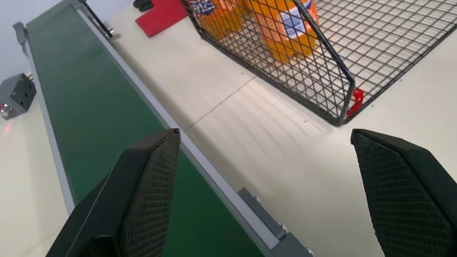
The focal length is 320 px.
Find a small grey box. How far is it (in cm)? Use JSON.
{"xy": [10, 94], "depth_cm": 48.0}
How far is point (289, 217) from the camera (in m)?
0.230
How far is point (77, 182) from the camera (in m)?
0.209
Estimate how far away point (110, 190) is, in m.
0.066
